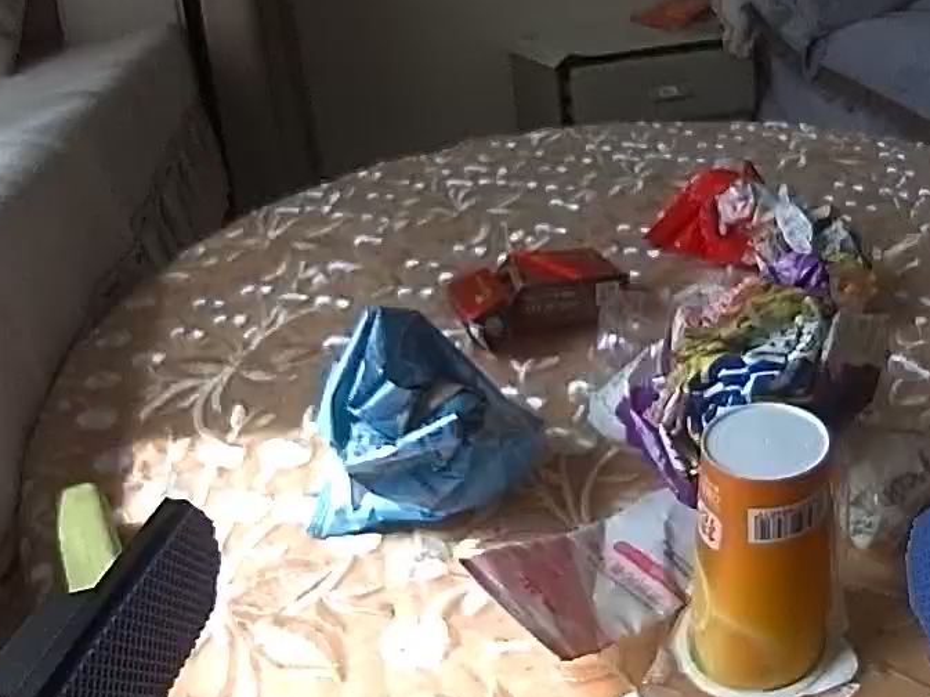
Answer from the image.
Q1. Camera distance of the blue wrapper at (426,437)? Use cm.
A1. 31 cm

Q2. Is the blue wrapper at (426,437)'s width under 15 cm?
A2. Yes

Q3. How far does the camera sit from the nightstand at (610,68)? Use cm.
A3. 179 cm

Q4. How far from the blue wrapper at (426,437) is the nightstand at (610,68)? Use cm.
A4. 158 cm

